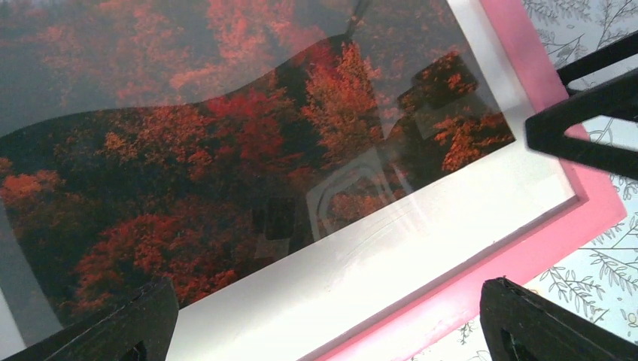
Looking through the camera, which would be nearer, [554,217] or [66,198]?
[66,198]

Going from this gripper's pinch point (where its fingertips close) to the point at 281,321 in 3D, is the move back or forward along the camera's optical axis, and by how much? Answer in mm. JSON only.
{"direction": "forward", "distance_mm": 57}

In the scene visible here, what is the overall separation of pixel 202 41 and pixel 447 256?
167mm

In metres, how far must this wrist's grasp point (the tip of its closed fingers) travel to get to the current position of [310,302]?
0.066

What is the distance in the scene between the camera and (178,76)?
0.514 feet

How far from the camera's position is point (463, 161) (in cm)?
18.0

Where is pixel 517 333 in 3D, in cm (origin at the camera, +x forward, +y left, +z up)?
(7.6, -4.6, -3.6)

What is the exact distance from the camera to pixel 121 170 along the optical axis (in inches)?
5.75

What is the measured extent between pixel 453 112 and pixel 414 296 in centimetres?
10.2

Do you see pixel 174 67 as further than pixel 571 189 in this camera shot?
No

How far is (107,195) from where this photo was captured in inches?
5.65

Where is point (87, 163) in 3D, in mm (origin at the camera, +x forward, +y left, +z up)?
(144, 104, 7)

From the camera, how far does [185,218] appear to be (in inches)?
5.85

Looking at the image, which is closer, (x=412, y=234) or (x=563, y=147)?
(x=563, y=147)

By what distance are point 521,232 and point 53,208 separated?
0.231 m

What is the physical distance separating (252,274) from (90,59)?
0.410ft

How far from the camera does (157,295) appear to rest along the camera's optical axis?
3.36 inches

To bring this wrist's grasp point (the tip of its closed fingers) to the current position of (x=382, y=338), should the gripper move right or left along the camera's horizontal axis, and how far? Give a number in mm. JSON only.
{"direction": "right", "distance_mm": 28}

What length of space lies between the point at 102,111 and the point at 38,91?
0.090 ft

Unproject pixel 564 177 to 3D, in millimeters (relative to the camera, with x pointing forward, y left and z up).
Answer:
(188, -142, 1)

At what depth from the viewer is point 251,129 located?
0.160 metres

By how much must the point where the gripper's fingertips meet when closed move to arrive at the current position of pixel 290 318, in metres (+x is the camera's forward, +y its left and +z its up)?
(0.058, 0.016, -0.031)

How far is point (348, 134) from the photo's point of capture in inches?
6.65

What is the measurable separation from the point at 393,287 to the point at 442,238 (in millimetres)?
37

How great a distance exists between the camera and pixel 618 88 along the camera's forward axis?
117mm
